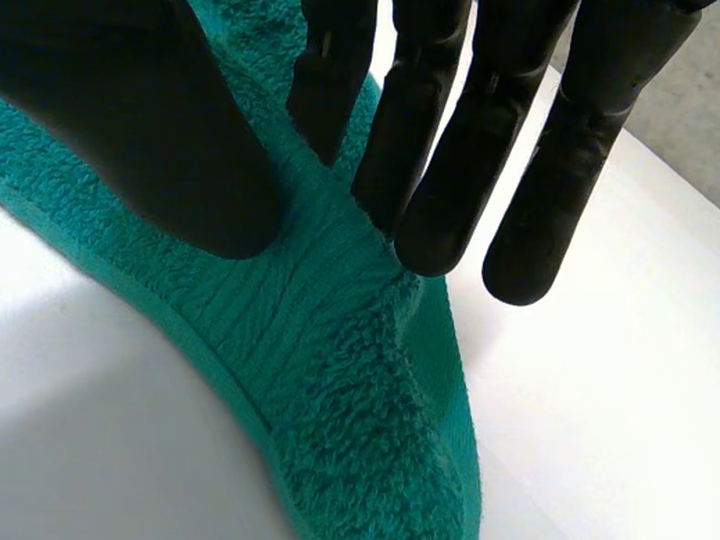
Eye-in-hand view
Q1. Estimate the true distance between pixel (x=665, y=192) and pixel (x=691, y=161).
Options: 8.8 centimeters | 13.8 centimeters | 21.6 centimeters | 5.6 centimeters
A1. 8.8 centimeters

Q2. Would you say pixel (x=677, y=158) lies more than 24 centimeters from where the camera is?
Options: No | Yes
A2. Yes

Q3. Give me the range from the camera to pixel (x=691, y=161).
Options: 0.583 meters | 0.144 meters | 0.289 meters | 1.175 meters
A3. 0.583 meters

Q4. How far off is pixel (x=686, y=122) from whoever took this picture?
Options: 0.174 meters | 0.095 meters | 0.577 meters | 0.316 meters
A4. 0.577 meters

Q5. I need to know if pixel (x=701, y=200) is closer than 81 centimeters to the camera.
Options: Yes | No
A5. Yes

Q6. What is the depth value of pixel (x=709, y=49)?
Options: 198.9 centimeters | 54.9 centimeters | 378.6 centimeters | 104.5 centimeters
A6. 54.9 centimeters

